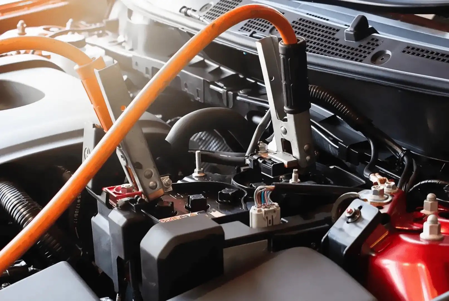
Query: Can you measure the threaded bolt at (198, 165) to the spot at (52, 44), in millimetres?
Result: 259 mm
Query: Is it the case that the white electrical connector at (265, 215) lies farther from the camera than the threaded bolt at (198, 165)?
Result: no
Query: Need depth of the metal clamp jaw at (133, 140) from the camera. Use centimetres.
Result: 93.1 cm
